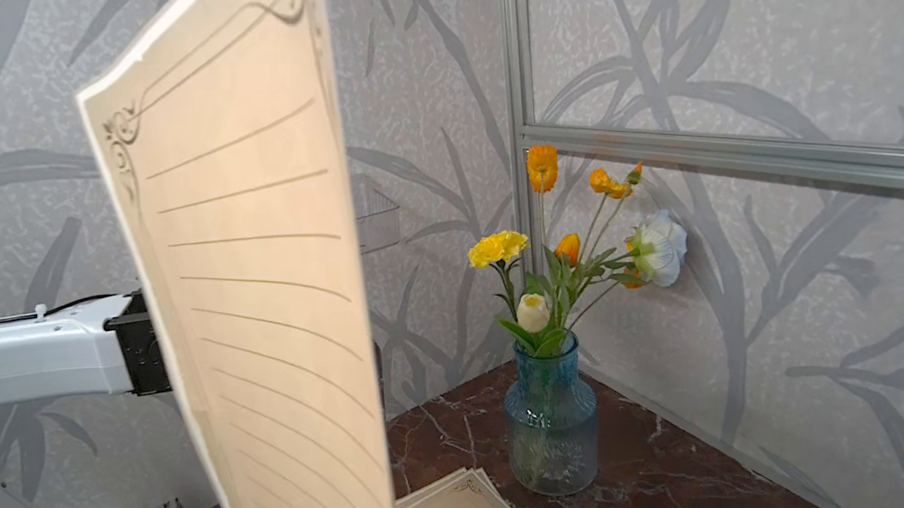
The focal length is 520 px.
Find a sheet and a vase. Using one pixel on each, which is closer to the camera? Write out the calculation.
Sheet: at (211, 114), depth ~ 11.0 cm
Vase: at (550, 400), depth ~ 67.3 cm
Comparison: 11.0 < 67.3
Answer: sheet
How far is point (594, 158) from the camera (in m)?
0.810
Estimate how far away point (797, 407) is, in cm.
65.6
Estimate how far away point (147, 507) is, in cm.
82.7
